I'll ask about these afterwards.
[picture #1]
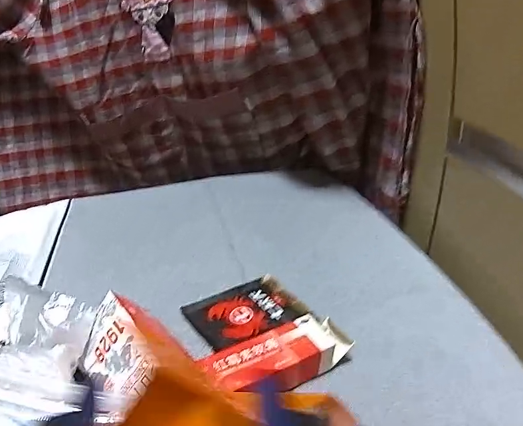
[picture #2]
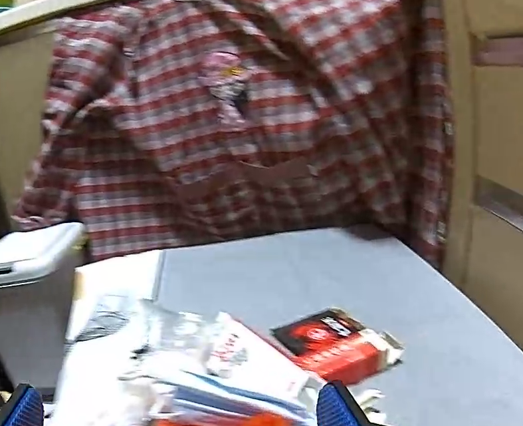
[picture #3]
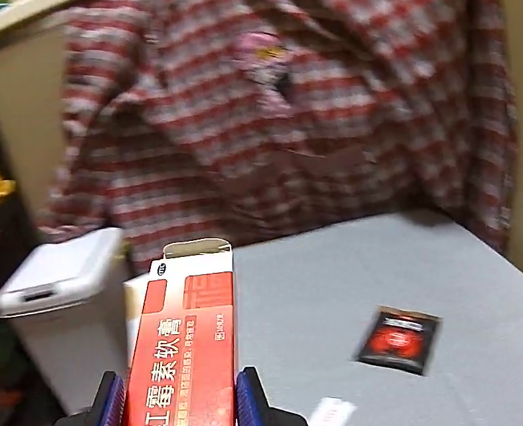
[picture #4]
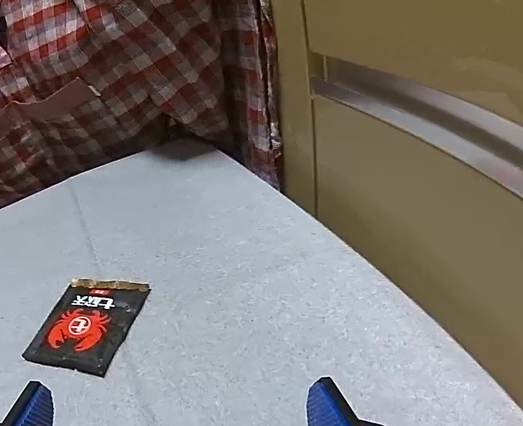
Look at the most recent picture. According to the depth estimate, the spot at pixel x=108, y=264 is 342 millimeters from the camera.
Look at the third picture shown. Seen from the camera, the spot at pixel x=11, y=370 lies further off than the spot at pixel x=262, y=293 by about 184 millimeters.
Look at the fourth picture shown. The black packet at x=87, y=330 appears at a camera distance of 265 millimeters.
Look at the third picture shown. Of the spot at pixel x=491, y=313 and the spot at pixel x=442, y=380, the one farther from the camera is the spot at pixel x=491, y=313.
